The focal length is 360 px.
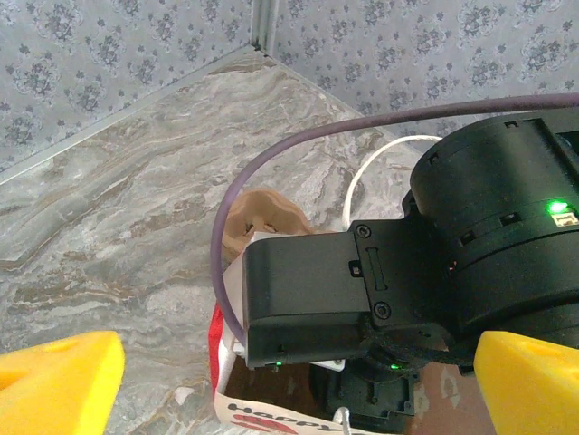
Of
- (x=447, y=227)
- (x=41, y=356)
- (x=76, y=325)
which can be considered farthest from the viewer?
(x=76, y=325)

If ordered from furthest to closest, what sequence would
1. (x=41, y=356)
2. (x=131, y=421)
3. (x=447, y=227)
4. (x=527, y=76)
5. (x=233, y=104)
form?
(x=233, y=104) > (x=527, y=76) > (x=131, y=421) > (x=447, y=227) > (x=41, y=356)

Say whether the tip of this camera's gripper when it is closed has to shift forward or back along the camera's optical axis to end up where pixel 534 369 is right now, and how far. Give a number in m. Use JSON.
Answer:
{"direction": "back", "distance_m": 0.022}

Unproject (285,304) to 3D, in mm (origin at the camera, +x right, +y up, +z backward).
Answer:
(-3, -35, -145)

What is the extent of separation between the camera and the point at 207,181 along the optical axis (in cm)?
58.7

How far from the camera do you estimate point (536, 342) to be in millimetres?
82

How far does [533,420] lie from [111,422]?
0.443 metres

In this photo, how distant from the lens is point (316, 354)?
17.1 cm

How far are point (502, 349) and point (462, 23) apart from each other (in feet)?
2.171

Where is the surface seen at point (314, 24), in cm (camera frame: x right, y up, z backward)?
(4.4, 41.8, -76.0)

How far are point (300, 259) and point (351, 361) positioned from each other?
0.427 ft

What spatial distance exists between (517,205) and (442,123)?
0.666m

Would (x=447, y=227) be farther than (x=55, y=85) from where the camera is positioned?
No

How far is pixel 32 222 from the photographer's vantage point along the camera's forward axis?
0.497 meters

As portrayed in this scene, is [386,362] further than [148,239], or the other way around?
[148,239]

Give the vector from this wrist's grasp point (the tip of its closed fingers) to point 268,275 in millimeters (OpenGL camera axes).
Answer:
(-12, 10, -58)

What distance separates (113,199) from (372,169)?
1.460 ft

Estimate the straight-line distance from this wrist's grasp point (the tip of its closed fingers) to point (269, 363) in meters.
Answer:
0.084

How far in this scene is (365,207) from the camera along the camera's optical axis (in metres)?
0.615

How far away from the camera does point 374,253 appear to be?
162 mm

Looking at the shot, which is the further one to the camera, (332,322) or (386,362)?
(386,362)

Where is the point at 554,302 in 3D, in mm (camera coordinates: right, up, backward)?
(79, -25, -106)

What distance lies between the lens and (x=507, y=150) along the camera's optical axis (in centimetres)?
12.8

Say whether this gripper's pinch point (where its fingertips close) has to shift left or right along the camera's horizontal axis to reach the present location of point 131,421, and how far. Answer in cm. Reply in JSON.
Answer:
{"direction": "left", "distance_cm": 18.2}

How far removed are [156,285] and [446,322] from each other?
41.9cm

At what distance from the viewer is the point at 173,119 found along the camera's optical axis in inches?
25.60

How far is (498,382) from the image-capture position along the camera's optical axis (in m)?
0.083
